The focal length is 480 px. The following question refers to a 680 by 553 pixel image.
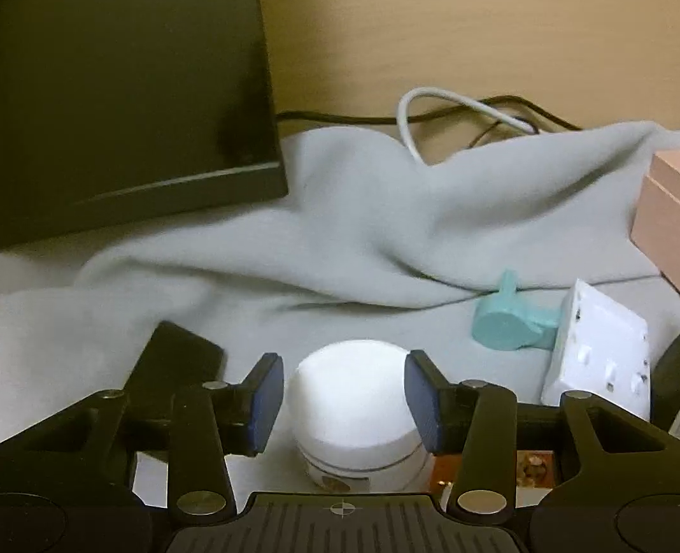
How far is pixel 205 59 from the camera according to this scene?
20.0cm

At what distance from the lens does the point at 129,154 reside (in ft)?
0.706

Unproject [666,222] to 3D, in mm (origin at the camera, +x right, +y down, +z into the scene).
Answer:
(206, -31, 250)

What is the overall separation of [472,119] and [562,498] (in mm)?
361

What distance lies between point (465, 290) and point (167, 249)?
0.169m

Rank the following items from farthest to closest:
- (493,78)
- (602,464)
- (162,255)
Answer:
(493,78) > (162,255) > (602,464)

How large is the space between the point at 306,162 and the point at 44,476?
0.210m

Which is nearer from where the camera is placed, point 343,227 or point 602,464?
point 602,464

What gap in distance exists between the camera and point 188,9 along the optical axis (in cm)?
18.8

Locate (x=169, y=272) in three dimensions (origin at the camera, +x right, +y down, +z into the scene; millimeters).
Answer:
(-95, -1, 255)

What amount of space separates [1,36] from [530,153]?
0.321 m

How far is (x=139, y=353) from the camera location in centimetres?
22.5

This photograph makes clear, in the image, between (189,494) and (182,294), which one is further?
(182,294)

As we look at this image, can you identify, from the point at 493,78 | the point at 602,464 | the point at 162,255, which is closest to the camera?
the point at 602,464

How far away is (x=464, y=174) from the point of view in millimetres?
263

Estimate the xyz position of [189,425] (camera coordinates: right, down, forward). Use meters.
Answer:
(-0.029, 0.029, 0.085)

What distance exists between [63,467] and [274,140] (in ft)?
0.607

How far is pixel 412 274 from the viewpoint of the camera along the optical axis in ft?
0.880

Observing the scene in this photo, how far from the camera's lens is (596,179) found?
348 millimetres

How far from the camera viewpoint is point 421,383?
0.403 ft

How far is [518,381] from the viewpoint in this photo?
215 millimetres

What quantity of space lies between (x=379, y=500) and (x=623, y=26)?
45.8 cm

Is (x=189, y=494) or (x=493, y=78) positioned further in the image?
(x=493, y=78)
